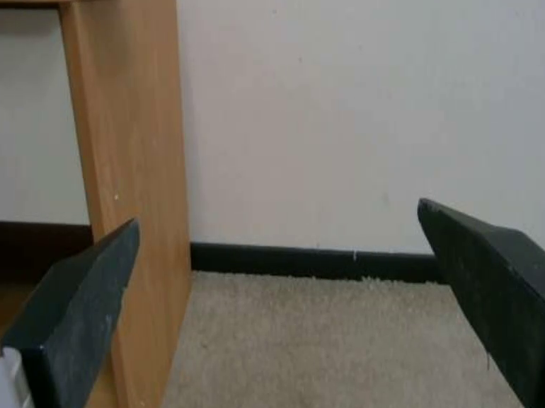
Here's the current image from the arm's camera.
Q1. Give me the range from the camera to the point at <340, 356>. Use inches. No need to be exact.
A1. roughly 25 inches

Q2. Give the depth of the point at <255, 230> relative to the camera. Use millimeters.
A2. roughly 737 millimeters

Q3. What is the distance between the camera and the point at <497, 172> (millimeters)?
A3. roughly 683 millimeters

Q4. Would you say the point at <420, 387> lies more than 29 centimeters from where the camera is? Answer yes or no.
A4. yes

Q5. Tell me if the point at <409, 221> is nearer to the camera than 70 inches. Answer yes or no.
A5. yes

